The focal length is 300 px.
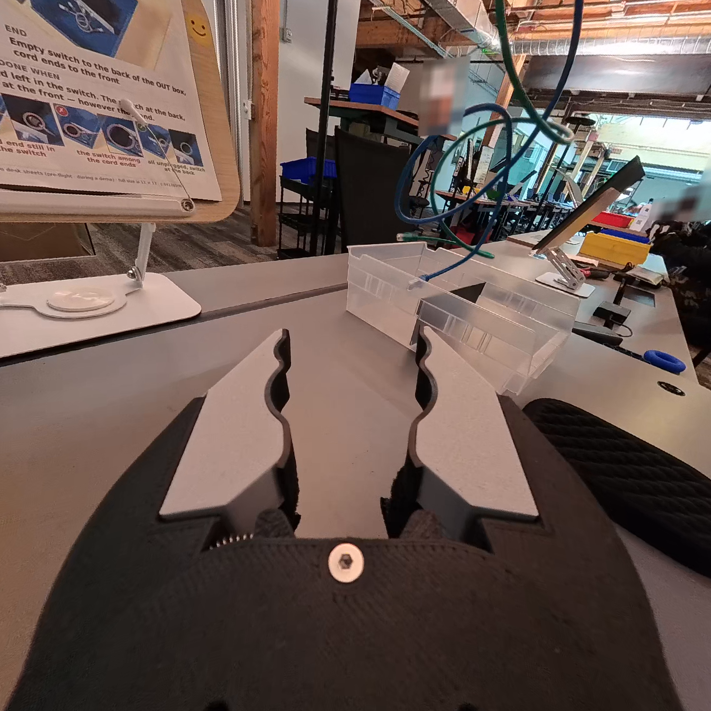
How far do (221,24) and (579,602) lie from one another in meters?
5.32

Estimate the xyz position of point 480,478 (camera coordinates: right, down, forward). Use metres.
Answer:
(0.028, 0.028, 0.068)

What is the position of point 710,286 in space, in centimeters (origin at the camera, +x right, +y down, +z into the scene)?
(177.6, -34.4, 149.3)

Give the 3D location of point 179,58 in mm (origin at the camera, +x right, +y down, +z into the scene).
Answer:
(-177, -299, 300)

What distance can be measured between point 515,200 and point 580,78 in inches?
74.87

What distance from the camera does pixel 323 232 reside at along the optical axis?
8.503ft

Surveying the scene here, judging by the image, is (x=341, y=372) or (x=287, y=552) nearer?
(x=287, y=552)

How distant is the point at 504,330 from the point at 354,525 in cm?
23.7

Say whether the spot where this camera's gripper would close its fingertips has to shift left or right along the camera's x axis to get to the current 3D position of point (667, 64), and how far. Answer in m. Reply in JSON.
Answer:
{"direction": "right", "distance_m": 4.146}

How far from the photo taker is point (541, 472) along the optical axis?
6.8 centimetres

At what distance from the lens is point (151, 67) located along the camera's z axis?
285 millimetres

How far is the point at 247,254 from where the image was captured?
9.123ft

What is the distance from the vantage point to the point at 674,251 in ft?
5.31

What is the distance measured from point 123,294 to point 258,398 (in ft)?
1.38

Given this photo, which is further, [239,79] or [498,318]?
[239,79]

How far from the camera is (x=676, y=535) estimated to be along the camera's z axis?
9.02 inches

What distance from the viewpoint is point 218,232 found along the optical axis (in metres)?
3.20

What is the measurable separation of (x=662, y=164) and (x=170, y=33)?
732.6cm

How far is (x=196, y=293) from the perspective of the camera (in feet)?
1.49

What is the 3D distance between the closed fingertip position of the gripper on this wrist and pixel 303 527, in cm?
14.4

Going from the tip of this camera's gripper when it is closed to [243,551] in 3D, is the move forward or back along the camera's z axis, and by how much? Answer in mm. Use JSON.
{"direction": "back", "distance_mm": 101}

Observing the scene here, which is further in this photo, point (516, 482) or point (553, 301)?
point (553, 301)

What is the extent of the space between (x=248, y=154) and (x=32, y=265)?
3.22 m

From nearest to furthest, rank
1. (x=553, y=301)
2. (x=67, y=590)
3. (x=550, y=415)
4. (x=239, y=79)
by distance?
(x=67, y=590) → (x=550, y=415) → (x=553, y=301) → (x=239, y=79)

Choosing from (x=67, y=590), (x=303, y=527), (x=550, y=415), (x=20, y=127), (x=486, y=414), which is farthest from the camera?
(x=550, y=415)

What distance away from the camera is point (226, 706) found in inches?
1.48

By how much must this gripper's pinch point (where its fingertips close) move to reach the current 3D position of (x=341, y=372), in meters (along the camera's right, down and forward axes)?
(-0.016, 0.034, 0.201)
